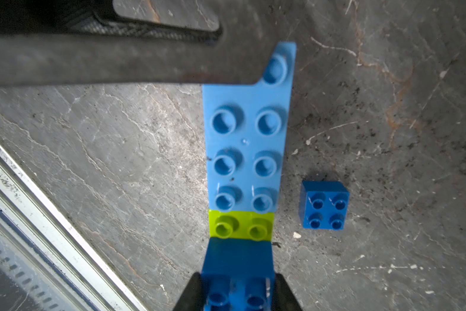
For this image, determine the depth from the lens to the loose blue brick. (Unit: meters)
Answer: 0.153
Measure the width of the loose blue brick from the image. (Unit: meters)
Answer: 0.034
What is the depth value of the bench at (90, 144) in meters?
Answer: 0.175
